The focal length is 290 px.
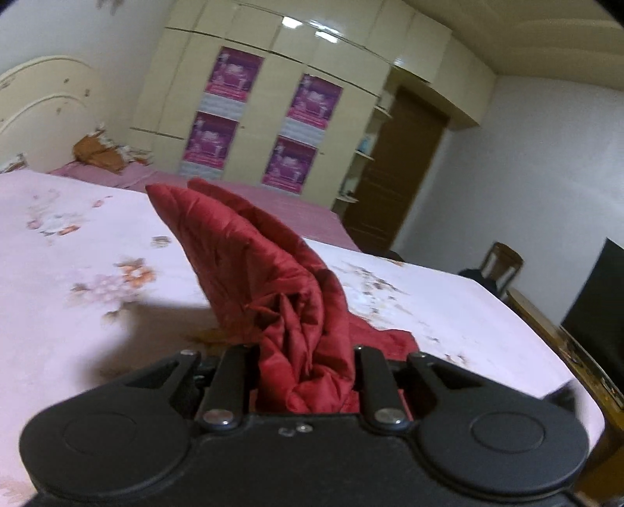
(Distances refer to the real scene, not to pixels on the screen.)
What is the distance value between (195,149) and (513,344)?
2.497 meters

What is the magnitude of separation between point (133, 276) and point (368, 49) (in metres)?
2.668

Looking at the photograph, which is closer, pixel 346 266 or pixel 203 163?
pixel 346 266

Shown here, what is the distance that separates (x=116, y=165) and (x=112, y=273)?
1.518 metres

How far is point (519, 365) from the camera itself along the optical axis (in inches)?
23.24

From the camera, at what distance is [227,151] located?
2275mm

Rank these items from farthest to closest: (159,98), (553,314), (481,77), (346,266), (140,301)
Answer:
(481,77) → (159,98) → (553,314) → (346,266) → (140,301)

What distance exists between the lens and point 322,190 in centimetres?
263.1

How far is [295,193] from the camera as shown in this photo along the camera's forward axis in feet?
8.516

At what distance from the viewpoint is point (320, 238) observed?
1.610 metres

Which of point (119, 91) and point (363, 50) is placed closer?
point (119, 91)

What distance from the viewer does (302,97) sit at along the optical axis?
7.108 feet

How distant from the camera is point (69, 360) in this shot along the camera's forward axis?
0.680 feet

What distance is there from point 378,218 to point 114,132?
114.14 inches

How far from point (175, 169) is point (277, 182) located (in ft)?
3.007

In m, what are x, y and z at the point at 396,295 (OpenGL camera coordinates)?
(0.206, -0.063, -0.666)

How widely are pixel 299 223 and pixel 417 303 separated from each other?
1.134 meters

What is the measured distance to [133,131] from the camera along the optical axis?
196.2 centimetres

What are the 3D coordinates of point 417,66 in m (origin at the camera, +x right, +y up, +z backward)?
(1.024, 1.910, -2.138)

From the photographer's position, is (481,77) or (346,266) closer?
(346,266)

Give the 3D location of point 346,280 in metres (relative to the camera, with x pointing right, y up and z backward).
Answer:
(0.083, -0.027, -0.636)

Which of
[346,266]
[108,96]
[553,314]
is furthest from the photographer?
[553,314]

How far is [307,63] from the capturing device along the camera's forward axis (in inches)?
79.27
